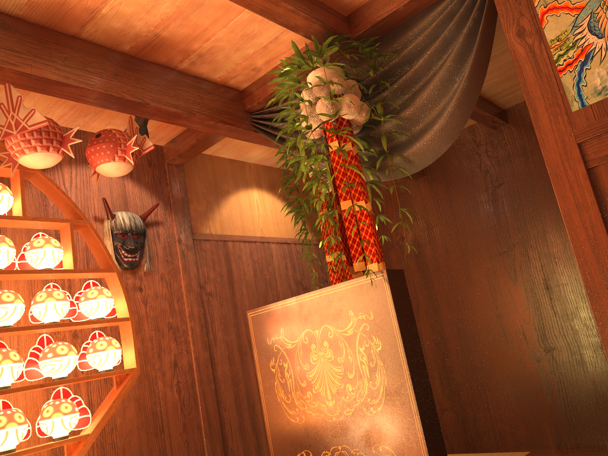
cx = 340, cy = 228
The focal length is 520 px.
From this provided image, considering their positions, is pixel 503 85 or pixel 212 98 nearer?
pixel 212 98

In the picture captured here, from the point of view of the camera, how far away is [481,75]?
7.31 ft

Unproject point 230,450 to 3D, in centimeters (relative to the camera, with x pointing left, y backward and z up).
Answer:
(67, -322, -137)

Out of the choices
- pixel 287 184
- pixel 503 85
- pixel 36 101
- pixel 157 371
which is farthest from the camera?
pixel 503 85

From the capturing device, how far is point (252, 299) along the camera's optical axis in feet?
12.2

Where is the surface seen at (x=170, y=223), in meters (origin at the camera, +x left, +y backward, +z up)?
(1.10, -3.38, 0.03)

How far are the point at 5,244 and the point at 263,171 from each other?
2.36 metres

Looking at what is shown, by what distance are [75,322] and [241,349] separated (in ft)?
4.94

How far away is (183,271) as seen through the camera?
334cm

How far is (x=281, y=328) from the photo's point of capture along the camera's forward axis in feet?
7.86

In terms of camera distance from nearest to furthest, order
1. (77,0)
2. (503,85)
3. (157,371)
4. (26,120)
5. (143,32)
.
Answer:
1. (26,120)
2. (77,0)
3. (143,32)
4. (157,371)
5. (503,85)

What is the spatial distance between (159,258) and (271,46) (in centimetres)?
146

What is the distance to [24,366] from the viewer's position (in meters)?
2.03

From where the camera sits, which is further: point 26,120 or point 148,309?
point 148,309

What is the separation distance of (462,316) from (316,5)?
2801 mm

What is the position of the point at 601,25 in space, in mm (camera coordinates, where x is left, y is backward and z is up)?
(-906, -1821, 704)

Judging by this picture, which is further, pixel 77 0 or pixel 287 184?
pixel 287 184

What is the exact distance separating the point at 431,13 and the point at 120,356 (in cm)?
204

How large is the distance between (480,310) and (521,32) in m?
2.63

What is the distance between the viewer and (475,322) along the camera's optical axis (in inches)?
166

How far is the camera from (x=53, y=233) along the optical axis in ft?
9.18

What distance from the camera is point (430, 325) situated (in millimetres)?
4462

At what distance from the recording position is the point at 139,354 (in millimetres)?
2958
